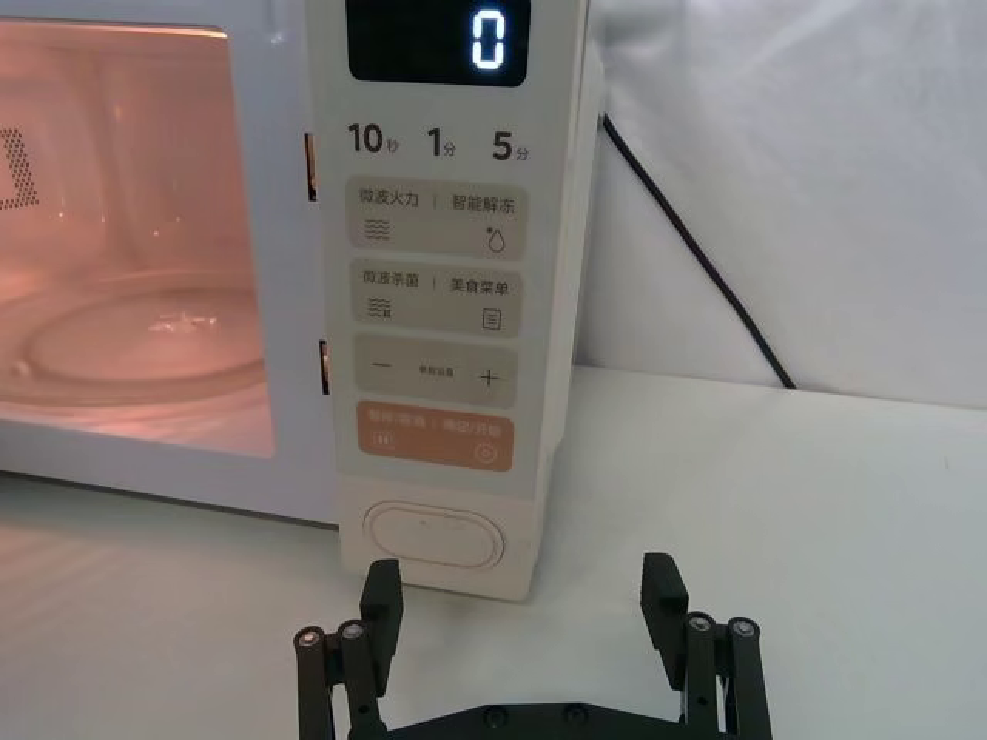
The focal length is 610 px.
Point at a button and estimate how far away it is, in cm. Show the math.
Location: (434, 535)
Edge pixels: (364, 524), (504, 546)
Apparent size = √((504 − 364)² + (546 − 524)²) = 142 px
Actual size ≈ 5.7 cm
Depth = focal length × actual size / apparent size = 610 × 5.7 / 142 = 24.5 cm
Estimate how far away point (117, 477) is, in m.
0.300
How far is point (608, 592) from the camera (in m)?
0.274
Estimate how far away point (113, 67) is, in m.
0.465
